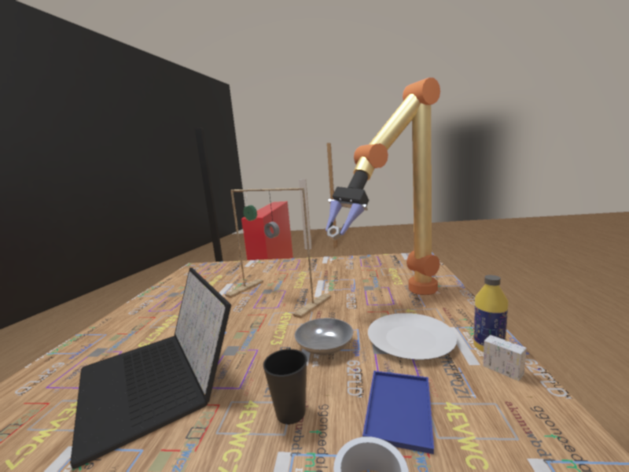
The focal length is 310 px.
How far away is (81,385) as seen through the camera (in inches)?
25.66

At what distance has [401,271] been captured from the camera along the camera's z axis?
1.205 meters

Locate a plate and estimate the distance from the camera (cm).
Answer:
[412, 336], 75.0 cm

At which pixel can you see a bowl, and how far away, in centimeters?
(324,336), 78.1 centimeters

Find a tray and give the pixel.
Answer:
(400, 411)

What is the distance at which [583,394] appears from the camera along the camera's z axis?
1303 millimetres

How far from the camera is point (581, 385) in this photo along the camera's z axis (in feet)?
4.447

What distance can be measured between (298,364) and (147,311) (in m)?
0.696

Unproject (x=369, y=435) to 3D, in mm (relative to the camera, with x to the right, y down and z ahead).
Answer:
(87, 312, 481)

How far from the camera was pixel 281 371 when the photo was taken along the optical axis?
22.21 inches

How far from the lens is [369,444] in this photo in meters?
0.427

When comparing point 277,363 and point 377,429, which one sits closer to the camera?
point 377,429

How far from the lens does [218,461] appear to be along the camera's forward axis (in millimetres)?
469

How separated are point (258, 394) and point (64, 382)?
1.493 ft

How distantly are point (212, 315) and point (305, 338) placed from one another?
0.814 ft

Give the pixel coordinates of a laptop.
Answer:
(152, 378)

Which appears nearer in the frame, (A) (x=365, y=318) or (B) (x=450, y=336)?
(B) (x=450, y=336)

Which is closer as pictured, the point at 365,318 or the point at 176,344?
the point at 176,344

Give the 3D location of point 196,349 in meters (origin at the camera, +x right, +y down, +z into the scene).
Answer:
(-0.254, 0.245, 0.664)

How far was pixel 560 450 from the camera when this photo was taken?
1.456 feet

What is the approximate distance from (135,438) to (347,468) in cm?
36.0
